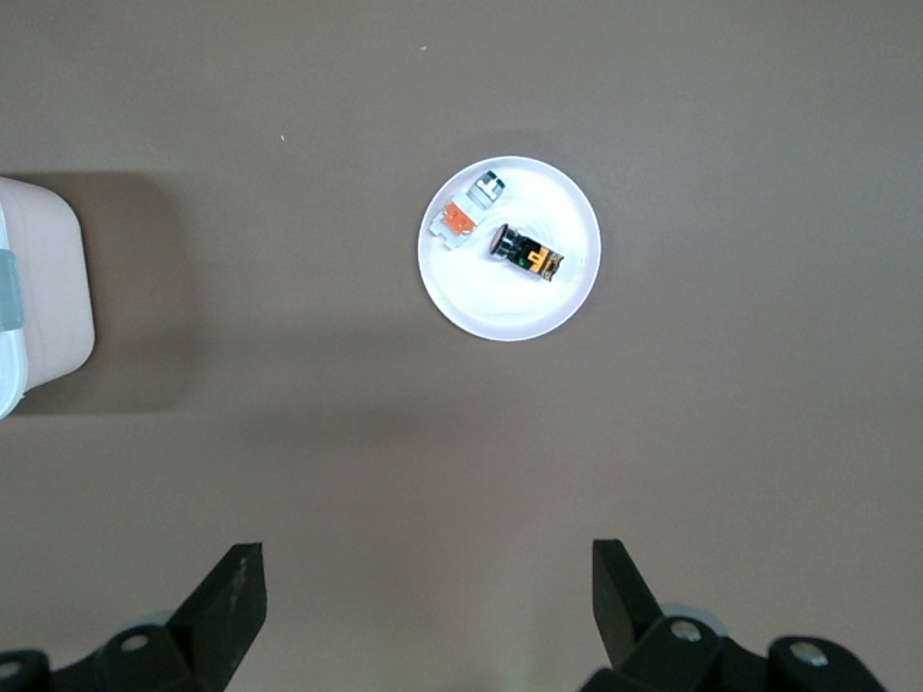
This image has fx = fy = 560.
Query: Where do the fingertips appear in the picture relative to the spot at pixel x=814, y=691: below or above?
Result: above
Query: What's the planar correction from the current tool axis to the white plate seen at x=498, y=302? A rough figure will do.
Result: right by 5 cm, then up by 6 cm
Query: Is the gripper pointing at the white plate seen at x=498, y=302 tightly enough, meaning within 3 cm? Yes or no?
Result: no
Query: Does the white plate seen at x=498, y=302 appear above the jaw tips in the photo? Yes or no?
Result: yes
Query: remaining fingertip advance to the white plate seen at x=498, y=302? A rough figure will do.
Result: approx. 43 cm
